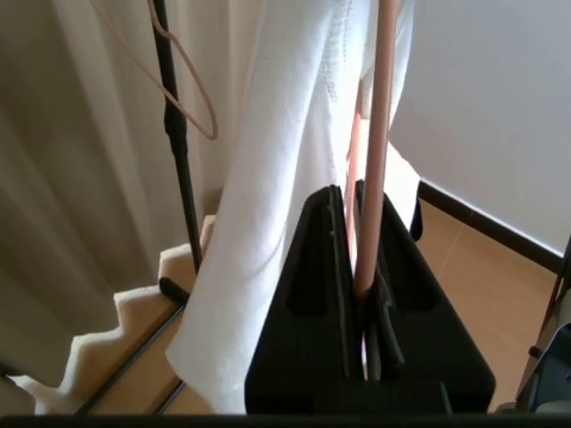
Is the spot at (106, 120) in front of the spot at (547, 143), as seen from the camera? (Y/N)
Y

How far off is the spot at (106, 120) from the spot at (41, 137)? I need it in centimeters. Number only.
12.0

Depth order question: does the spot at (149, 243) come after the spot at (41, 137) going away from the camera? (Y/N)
Y

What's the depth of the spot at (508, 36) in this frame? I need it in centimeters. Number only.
113.0

